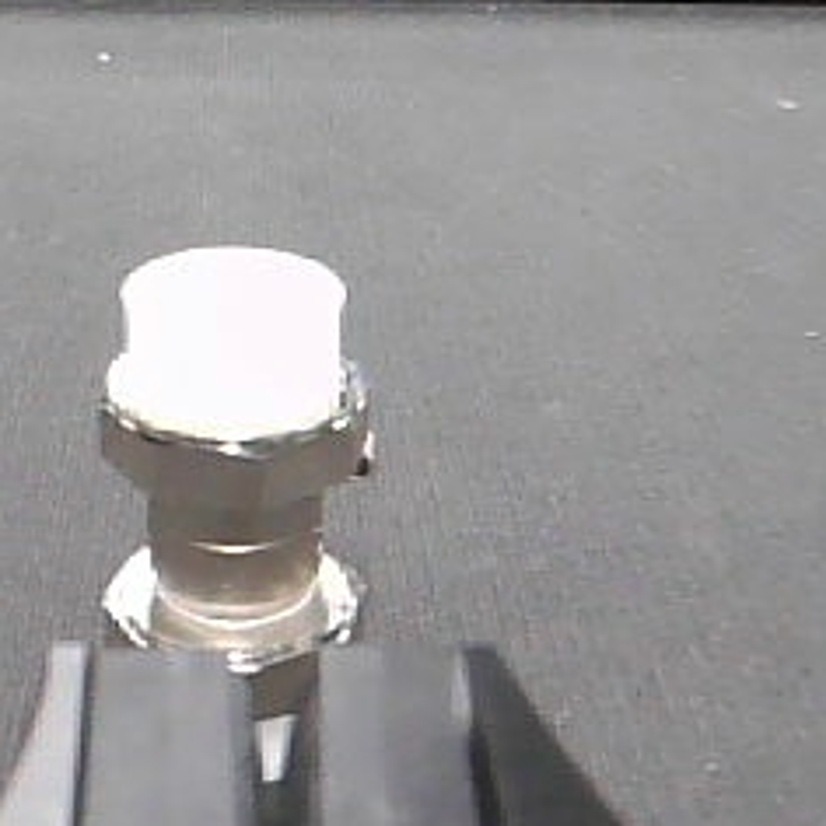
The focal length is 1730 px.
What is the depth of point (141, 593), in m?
0.324
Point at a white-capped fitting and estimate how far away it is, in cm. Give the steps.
Location: (229, 358)
Opposite edges: (124, 346), (341, 346)
Size in the image = 341 − 124 = 217 px
Actual size ≈ 3.7 cm
Depth = focal length × actual size / size in the image = 1730 × 3.7 / 217 = 29.5 cm
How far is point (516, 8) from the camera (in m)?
0.876
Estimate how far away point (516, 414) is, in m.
0.479
